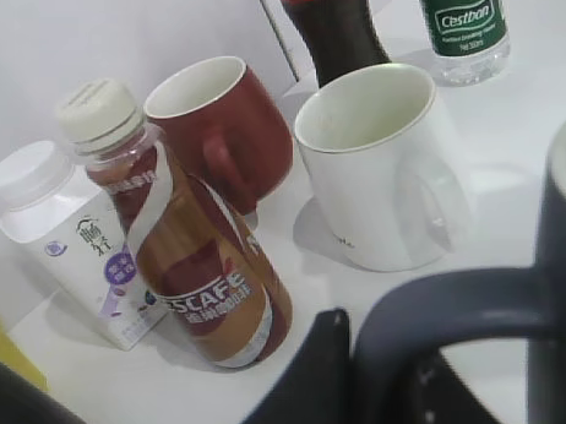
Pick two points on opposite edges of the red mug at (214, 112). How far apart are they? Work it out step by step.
Physical span ≈ 11.3 cm
Edge pixels: (182, 70), (273, 190)
Span in pixels = sqrt((273 - 182)^2 + (190 - 70)^2) = 151 px
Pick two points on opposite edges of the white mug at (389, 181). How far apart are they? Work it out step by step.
Physical span ≈ 12.0 cm
Edge pixels: (353, 71), (417, 267)
Span in pixels = sqrt((417 - 353)^2 + (267 - 71)^2) = 206 px
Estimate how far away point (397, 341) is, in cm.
8.7
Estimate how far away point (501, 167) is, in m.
0.384
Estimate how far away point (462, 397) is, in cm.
8.5
